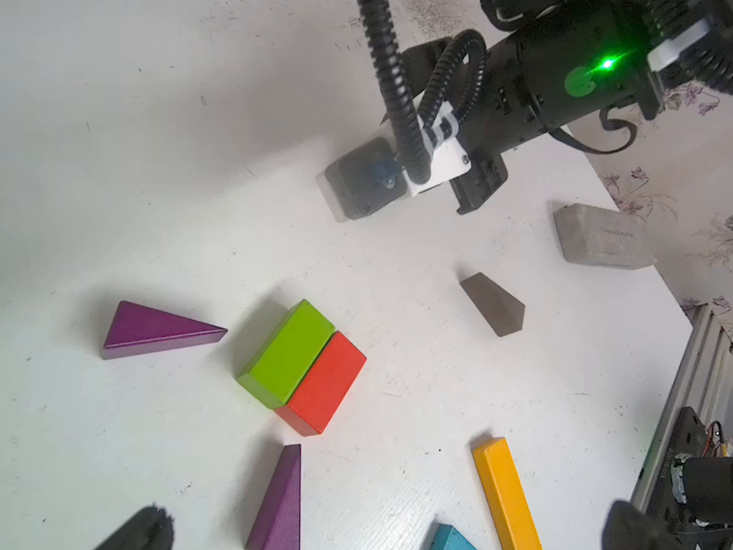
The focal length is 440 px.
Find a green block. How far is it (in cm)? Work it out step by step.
Position in the image: (276, 371)
Edge pixels: (269, 340), (307, 370)
Size in the image = √((307 − 269)² + (370 − 340)²) = 48 px
Physical size ≈ 3.0 cm
Depth = focal length × physical size ÷ size in the image = 440 × 3.0 ÷ 48 = 27.5 cm
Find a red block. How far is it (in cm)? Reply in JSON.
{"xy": [319, 392], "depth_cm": 28.3}
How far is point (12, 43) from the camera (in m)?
0.277
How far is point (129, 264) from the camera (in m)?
0.273
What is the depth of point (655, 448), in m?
0.510
